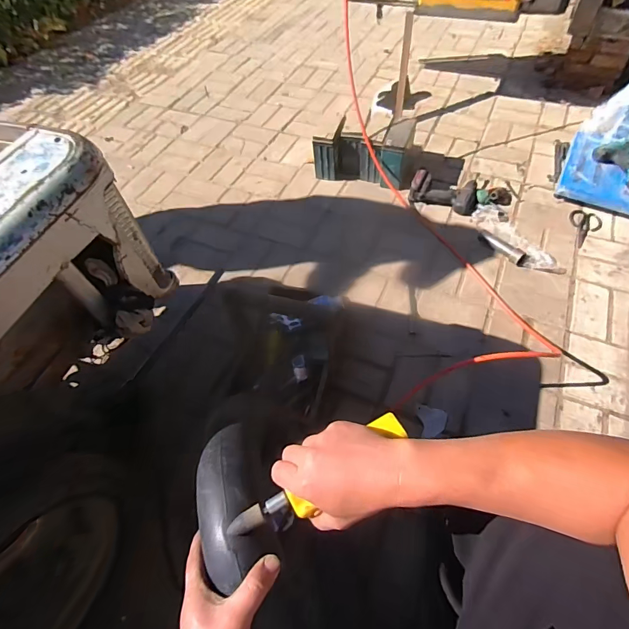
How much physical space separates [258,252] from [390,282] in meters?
0.431

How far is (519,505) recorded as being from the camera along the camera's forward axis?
31.6 centimetres

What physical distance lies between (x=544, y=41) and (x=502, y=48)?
7.36 inches

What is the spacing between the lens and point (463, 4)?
52.94 inches

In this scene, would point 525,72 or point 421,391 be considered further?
point 525,72

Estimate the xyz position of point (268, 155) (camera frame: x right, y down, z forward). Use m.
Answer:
(-0.180, -0.627, 1.521)

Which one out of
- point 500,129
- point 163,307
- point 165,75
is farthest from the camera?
point 165,75

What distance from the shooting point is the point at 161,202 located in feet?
4.707

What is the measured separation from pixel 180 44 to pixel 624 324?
96.61 inches

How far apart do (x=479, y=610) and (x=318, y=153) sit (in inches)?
50.96

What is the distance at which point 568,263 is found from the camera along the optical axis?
3.676 feet

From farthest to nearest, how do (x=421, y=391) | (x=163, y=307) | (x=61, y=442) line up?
(x=163, y=307) > (x=421, y=391) > (x=61, y=442)

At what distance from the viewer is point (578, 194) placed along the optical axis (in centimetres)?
121.0

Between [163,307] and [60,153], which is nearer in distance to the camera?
[60,153]

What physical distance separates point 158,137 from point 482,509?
1797 millimetres

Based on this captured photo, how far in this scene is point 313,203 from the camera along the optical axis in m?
1.337

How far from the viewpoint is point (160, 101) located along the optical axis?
72.43 inches

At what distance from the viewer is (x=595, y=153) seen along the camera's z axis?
4.131 feet

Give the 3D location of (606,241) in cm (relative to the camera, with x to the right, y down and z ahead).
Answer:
(91.1, -22.7, 116.6)

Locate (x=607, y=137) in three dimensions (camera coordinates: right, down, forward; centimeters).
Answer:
(104.2, -62.8, 132.7)

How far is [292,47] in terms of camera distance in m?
2.036

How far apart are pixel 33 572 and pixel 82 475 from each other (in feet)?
0.424

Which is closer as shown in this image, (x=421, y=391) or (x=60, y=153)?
(x=60, y=153)
